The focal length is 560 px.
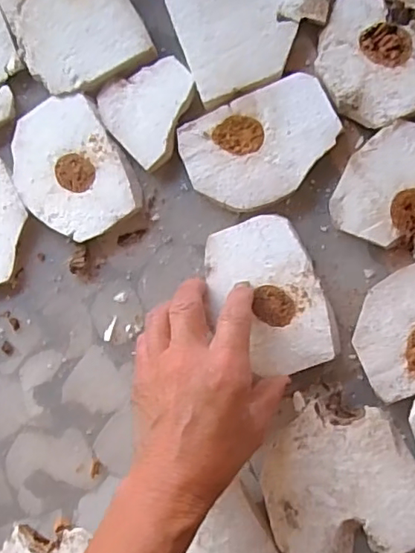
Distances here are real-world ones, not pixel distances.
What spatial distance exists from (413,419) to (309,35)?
267 millimetres

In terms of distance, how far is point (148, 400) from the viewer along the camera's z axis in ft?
1.115

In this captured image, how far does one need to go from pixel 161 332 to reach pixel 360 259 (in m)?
0.146

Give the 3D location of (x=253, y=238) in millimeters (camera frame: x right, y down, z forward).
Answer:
(32, -26, 392)

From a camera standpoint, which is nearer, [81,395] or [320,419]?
[320,419]

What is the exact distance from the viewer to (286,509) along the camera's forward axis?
37.8cm

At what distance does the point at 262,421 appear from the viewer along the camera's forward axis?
350mm

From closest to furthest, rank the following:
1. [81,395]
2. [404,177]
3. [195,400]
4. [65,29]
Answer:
[195,400] → [404,177] → [65,29] → [81,395]

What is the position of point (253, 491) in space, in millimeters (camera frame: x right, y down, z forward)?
(32, 154, 397)

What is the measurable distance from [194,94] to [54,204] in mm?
130

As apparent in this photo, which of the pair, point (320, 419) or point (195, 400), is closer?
point (195, 400)

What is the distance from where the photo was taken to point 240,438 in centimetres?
32.3

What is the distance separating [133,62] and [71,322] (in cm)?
20.5

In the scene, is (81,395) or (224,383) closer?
(224,383)

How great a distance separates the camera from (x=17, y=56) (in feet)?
1.383

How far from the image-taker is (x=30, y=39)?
417mm

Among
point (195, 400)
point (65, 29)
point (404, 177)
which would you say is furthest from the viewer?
point (65, 29)

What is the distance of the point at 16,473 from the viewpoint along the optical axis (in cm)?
45.1

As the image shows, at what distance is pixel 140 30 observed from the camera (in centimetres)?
40.3

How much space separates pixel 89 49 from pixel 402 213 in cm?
24.9

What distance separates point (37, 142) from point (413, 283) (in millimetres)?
287

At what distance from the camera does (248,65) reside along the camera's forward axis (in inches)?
15.31

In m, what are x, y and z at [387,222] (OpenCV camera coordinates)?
(0.117, -0.035, 0.372)
